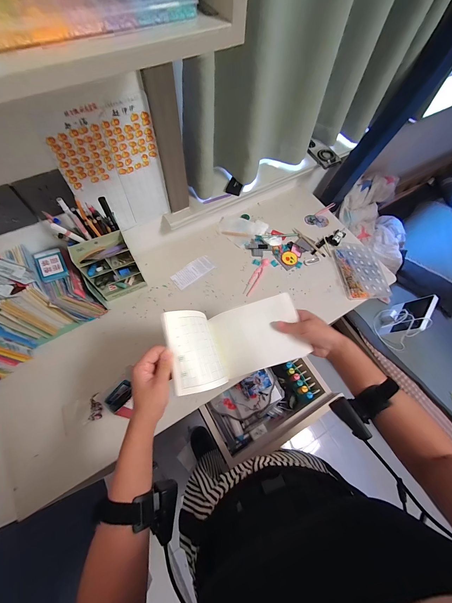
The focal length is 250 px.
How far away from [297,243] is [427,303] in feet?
2.287

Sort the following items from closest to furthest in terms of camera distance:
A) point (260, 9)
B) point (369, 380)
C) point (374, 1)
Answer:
1. point (369, 380)
2. point (260, 9)
3. point (374, 1)

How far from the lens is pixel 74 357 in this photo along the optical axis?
2.137 feet

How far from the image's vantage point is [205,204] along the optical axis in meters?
0.745

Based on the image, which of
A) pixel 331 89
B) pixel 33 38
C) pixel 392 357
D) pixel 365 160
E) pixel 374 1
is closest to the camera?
pixel 33 38

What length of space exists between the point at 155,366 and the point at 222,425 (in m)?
0.398

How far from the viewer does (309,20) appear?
0.526 meters

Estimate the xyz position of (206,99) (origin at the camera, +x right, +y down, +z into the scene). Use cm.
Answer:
(-4.0, -41.7, 51.5)

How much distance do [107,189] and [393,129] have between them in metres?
0.917

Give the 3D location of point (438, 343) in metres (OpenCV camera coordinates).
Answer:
(1.032, 0.201, 1.197)

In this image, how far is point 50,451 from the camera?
1.804 ft

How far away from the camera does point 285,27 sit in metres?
0.527

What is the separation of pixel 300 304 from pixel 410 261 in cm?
84.8

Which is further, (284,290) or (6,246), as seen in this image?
(284,290)

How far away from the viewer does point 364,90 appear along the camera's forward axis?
29.41 inches

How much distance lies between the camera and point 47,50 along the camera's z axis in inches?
8.18

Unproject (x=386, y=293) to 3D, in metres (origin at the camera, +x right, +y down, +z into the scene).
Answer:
(0.489, -0.023, 0.754)

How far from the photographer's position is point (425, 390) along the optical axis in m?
1.043

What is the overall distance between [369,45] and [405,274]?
3.215 feet

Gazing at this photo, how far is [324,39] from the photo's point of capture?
0.548 meters

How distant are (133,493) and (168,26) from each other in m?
0.510

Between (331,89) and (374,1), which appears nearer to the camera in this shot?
(374,1)
